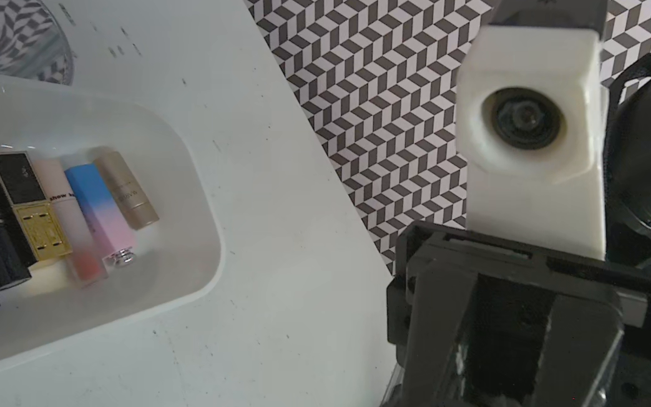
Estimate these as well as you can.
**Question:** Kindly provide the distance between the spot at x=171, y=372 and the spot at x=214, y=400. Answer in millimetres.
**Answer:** ~49 millimetres

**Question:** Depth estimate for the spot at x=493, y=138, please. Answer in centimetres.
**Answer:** About 11.5 centimetres from the camera.

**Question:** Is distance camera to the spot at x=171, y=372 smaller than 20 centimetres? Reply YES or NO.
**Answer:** NO

